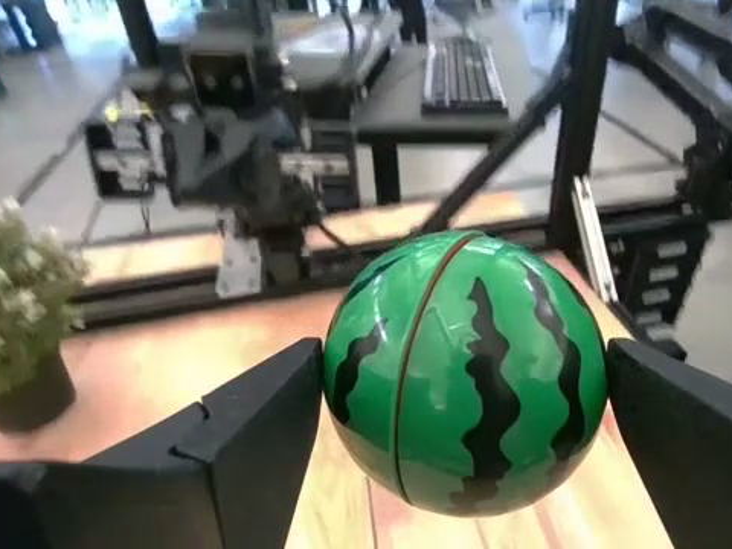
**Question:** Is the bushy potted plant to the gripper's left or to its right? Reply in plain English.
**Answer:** Looks like left.

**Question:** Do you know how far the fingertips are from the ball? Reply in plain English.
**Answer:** It's 2.5 cm.

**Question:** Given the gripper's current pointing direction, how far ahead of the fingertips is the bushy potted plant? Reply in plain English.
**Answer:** 23.1 cm more.

